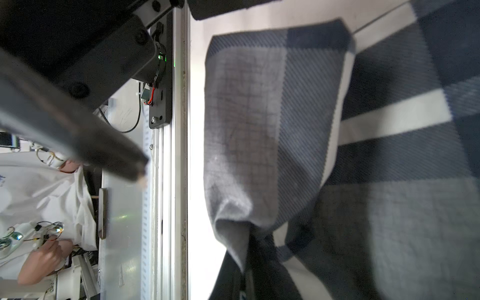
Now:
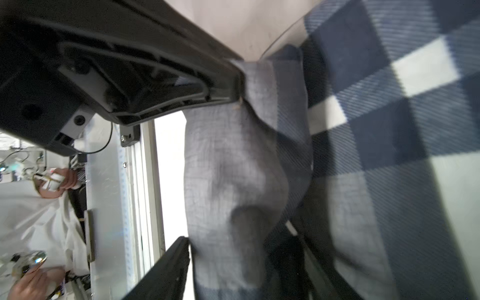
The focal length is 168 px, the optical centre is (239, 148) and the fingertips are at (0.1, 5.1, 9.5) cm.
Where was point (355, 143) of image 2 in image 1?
[461, 144]
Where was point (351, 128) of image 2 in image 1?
[457, 127]
